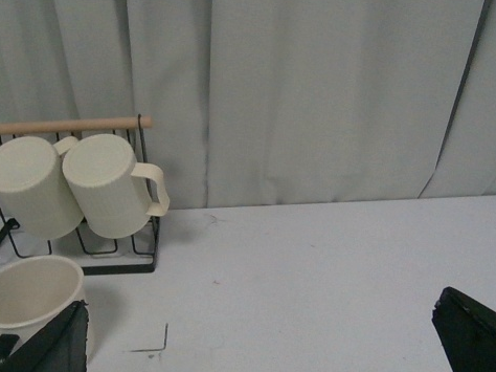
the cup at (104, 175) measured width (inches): 3.4
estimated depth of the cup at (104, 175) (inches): 16.4
